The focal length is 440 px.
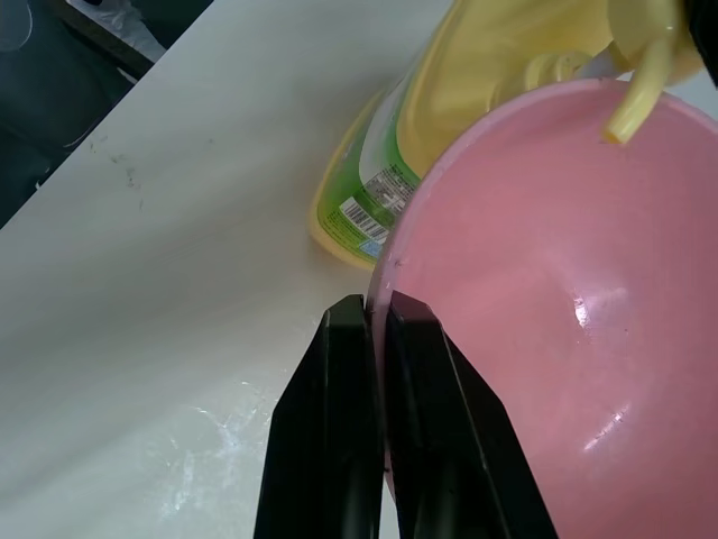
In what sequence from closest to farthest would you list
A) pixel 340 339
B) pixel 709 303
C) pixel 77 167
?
pixel 340 339 → pixel 709 303 → pixel 77 167

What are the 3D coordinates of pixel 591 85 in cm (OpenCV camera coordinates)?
(5.0, -3.9, 9.2)

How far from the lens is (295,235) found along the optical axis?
28.0 cm

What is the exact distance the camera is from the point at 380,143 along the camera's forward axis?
0.597 feet

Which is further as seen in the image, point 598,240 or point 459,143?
point 598,240

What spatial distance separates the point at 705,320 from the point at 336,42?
11.17 inches

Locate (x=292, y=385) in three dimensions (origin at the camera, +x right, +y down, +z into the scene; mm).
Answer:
(-9, 18, 69)

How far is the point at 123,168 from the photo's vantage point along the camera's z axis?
24.7 centimetres

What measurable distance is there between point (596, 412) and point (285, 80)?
26.4 cm

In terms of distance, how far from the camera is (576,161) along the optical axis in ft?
0.393

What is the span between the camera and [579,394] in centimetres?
14.4

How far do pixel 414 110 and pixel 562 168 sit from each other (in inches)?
2.46

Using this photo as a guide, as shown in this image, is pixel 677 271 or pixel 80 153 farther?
pixel 80 153

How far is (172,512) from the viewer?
0.233 meters

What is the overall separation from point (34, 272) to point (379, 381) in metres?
0.219

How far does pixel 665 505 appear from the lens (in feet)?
0.432

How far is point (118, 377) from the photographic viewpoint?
0.764 ft

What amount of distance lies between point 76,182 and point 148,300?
74 millimetres

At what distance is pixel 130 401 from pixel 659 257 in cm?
24.6

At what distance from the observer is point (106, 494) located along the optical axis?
224 millimetres

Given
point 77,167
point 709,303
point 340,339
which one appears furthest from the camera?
point 77,167

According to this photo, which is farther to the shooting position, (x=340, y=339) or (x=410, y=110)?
(x=410, y=110)

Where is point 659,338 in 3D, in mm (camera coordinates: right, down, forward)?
(100, 23, 143)
